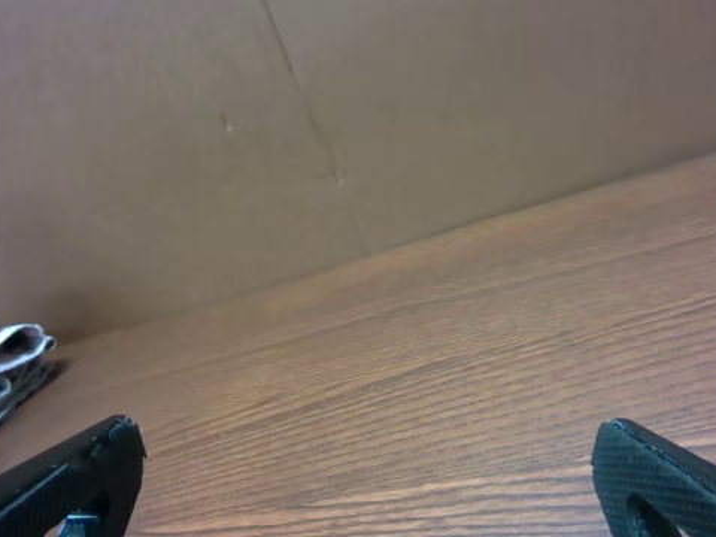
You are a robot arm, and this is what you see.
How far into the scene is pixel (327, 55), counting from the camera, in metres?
0.530 m
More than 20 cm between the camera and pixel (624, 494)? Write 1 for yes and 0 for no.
0
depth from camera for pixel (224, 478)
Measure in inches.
15.1 in
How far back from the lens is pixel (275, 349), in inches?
20.7 in
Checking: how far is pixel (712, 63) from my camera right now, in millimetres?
501 mm
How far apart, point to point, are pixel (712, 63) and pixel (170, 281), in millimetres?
719 mm
